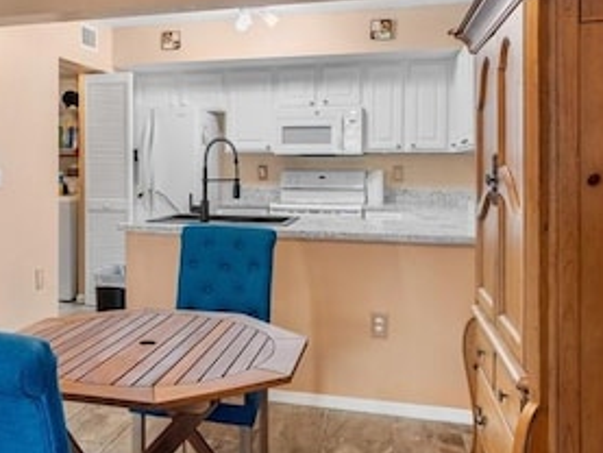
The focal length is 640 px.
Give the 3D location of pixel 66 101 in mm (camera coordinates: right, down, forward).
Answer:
(-2386, -1268, 6082)

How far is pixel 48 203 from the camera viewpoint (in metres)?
4.33

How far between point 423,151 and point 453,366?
2348 mm

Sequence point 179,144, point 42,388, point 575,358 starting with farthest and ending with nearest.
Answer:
point 179,144 → point 575,358 → point 42,388

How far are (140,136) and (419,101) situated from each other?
2363mm

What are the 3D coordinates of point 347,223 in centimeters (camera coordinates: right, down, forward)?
(25, -3, 395)

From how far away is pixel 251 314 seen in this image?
8.83 feet

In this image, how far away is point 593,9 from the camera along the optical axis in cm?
164

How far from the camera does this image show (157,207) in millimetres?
5400

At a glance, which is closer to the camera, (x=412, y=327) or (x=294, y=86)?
(x=412, y=327)

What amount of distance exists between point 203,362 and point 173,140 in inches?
148

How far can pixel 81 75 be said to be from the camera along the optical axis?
534 cm

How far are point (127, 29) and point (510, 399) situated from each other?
449 cm

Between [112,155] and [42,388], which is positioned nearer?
[42,388]

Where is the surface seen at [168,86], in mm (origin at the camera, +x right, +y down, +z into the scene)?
(-1260, -1326, 5799)

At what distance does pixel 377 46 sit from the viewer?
500 centimetres

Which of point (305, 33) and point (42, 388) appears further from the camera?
point (305, 33)

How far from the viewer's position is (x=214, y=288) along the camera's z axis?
276cm

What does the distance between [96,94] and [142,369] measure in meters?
4.13

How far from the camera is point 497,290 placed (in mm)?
2283

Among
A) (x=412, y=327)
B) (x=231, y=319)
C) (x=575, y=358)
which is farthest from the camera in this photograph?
(x=412, y=327)

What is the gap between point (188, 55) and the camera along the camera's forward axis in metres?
5.22

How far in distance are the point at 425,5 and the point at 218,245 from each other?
308 cm
